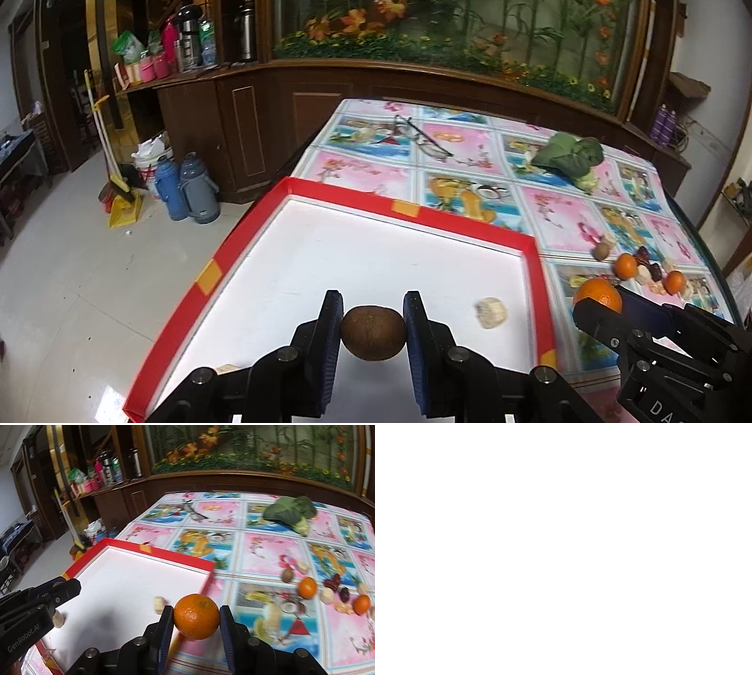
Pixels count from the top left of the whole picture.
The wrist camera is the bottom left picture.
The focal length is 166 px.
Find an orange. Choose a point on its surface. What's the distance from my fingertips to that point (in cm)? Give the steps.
Where the fingertips would meet: at (196, 614), depth ≈ 12.9 cm
Orange: at (196, 616), depth ≈ 10.8 cm
Ahead = object depth − fingertip depth = 10.8 − 12.9 = -2.1 cm
Right of the fingertips ≈ 0.0 cm
Down from the fingertips ≈ -0.5 cm
Straight-line distance = √(ahead² + right² + down²) = √((-2.1)² + 0.0² + (-0.5)²) = 2.2 cm
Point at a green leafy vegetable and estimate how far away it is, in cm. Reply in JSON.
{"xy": [291, 511], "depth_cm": 30.7}
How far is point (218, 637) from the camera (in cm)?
18.0
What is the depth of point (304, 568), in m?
0.224
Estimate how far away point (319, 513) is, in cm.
34.7
